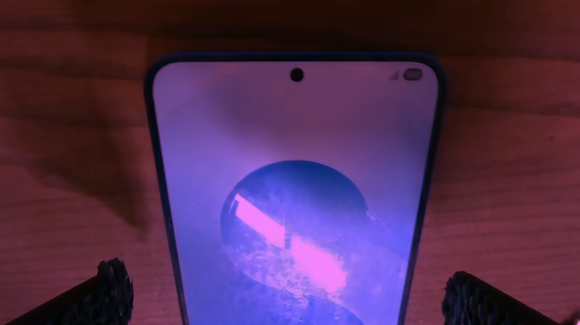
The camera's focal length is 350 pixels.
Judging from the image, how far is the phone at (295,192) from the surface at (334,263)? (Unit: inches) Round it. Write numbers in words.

one inch

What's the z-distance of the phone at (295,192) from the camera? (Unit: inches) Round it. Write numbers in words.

four inches

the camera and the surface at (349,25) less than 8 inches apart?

yes

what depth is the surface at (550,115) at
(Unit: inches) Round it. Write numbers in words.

four inches

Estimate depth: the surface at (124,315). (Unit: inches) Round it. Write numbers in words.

four inches

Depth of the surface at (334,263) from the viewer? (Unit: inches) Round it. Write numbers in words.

four inches

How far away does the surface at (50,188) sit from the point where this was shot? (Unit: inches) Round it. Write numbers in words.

four inches

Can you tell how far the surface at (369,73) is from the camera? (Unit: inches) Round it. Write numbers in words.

three inches

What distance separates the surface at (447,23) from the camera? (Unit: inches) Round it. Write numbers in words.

four inches

